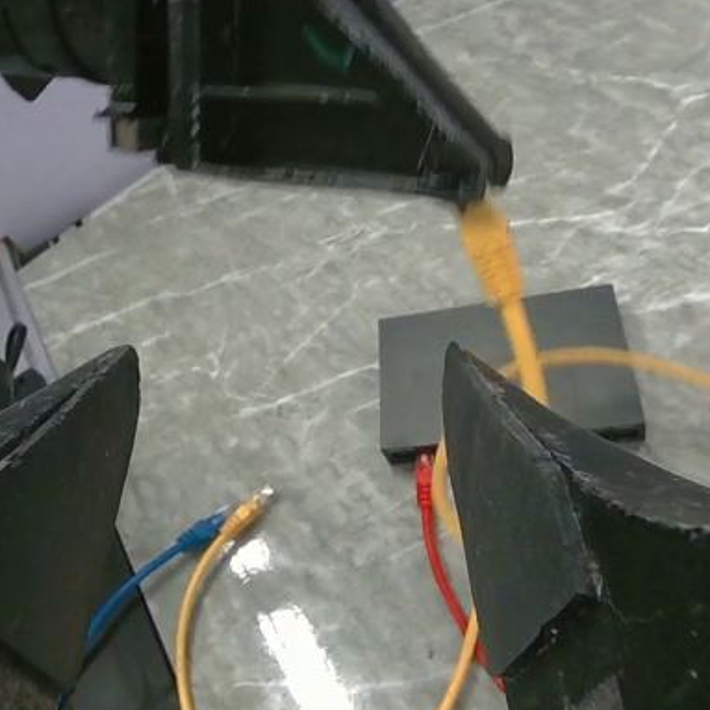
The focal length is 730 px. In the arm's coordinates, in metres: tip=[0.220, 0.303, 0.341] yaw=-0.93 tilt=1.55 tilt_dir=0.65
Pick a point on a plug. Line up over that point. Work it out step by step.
Plug: at (494, 245)
Spot straight below the gripper: (515, 669)
Gap right in the picture ≈ 0.043 m, ignoring height (the point only appears left of the landing spot because of the viewpoint)
Gap up in the picture ≈ 0.051 m
Picture right, in the arm's axes = (cos(yaw), sin(yaw)) = (cos(-0.93), sin(-0.93)) = (0.598, -0.802)
Picture up, in the arm's axes = (-sin(yaw), cos(yaw)) = (0.802, 0.598)
Move = gap right × picture right + gap up × picture up = 0.043 × (0.598, -0.802) + 0.051 × (0.802, 0.598) = (0.067, -0.004) m
New position = tip + move = (0.220, 0.303) + (0.067, -0.004) = (0.287, 0.299) m
Length of the move = √(0.067² + (-0.004)²) = 0.067 m
Lined up to begin with (within 0.02 m)? 0.067 ≥ 0.02, so no
